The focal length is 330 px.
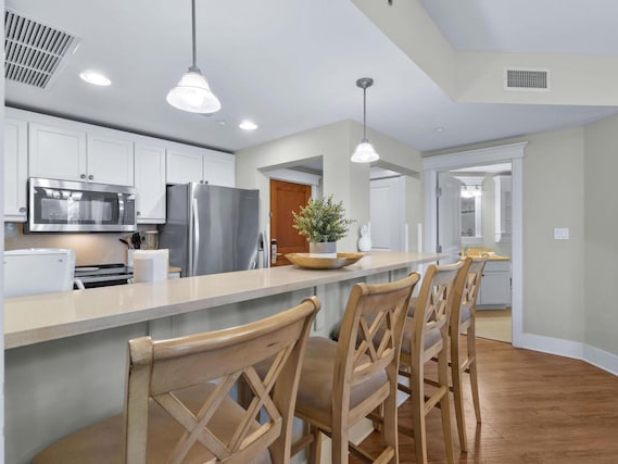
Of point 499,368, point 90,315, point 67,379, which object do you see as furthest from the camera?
point 499,368

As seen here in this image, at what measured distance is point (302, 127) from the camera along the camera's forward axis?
3148 millimetres

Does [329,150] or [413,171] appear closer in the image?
[329,150]

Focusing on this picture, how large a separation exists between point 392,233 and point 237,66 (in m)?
3.65

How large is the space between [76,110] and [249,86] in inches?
61.2

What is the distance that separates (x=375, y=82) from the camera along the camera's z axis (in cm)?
222

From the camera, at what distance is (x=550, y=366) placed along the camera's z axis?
9.53 ft

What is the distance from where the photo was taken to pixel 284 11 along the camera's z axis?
61.4 inches

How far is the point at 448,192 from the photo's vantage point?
4.22 meters

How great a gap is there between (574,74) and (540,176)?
104cm

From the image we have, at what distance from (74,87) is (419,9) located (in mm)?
2386

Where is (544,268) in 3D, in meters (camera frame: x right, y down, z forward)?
(2.45, 0.38, 3.30)

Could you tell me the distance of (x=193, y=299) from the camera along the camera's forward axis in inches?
34.0

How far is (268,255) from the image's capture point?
12.3 ft

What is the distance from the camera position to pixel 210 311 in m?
1.18

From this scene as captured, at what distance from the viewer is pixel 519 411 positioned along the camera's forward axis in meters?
2.18

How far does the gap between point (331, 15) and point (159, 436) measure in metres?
1.77

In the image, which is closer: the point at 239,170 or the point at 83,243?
the point at 83,243

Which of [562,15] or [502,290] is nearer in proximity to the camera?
[562,15]

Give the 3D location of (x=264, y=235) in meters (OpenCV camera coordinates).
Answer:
(-0.52, 0.04, 3.87)

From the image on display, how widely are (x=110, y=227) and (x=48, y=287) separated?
2070 mm

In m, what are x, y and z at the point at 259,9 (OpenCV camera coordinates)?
(-0.23, -1.05, 1.54)

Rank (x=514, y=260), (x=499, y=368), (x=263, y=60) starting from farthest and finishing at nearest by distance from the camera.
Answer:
(x=514, y=260) > (x=499, y=368) > (x=263, y=60)
